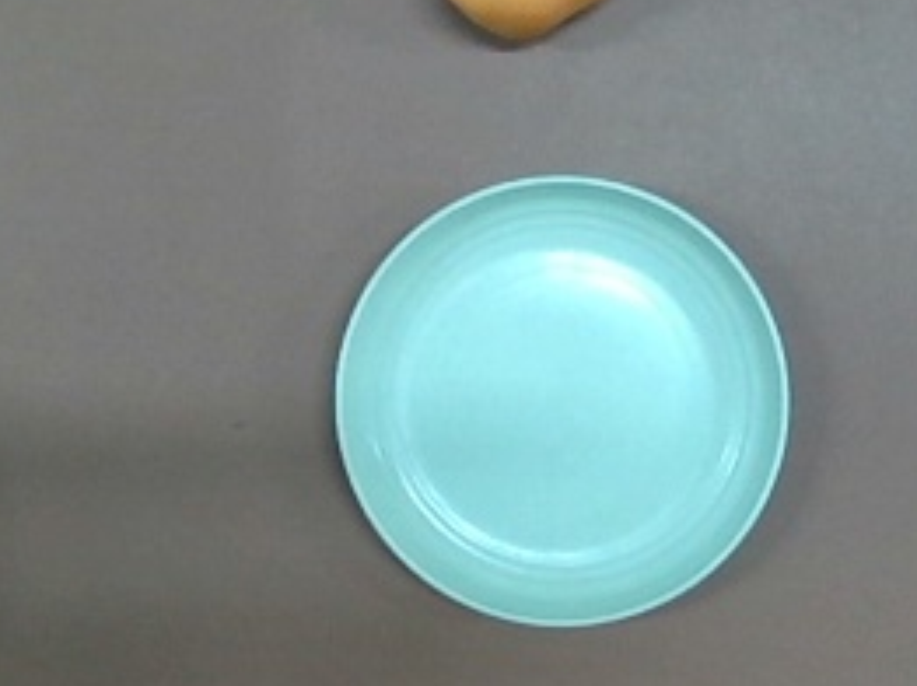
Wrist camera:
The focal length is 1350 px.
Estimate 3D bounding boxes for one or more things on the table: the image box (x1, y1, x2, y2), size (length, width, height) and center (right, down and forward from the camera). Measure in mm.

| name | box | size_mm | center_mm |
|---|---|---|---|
| turquoise plate | [336, 178, 791, 626] | [192, 192, 19] | [47, 27, 599] |

